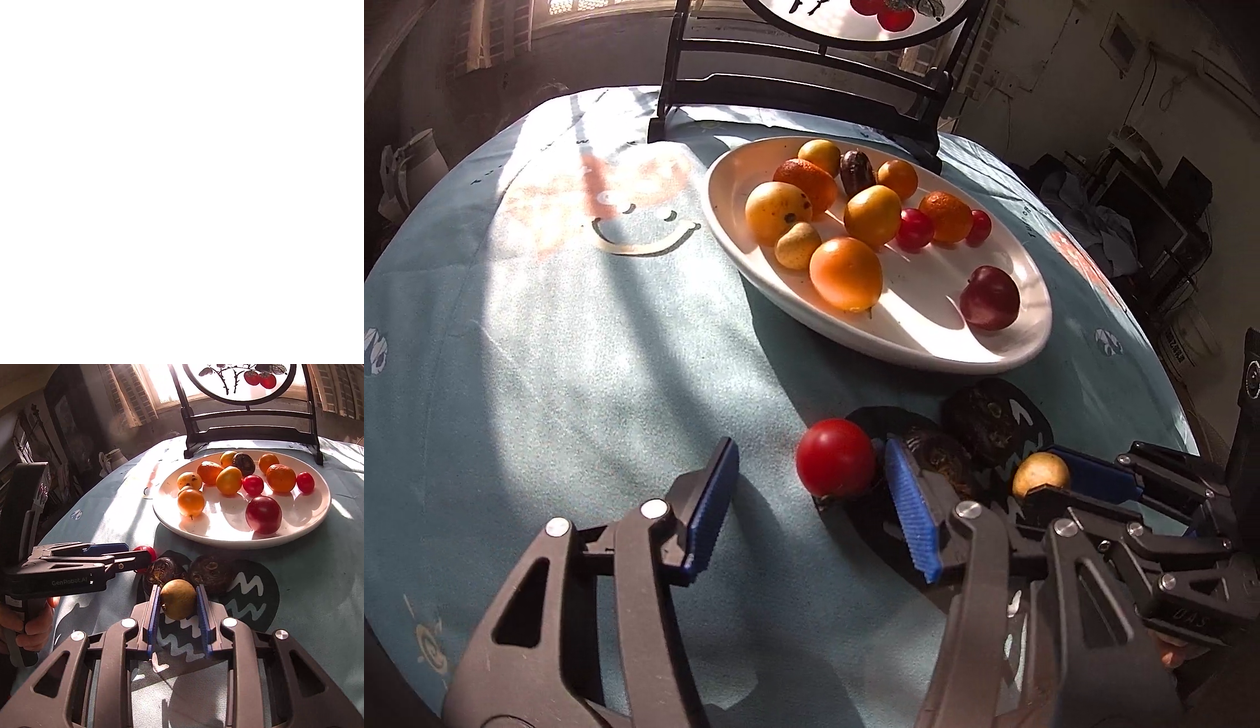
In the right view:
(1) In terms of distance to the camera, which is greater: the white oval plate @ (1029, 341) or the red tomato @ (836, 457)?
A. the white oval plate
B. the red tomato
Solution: A.
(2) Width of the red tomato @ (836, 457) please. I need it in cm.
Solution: 3.0 centimeters
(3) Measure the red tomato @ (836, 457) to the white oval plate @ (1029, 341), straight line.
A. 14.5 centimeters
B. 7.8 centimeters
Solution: A.
